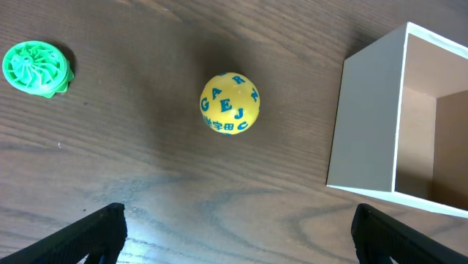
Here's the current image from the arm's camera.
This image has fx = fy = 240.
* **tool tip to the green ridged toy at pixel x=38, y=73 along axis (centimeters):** 15.5
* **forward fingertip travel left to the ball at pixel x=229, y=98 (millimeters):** 151
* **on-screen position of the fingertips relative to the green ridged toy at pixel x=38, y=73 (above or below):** below
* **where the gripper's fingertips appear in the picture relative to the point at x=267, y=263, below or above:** above
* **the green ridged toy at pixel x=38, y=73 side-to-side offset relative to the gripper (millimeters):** 188 to the left
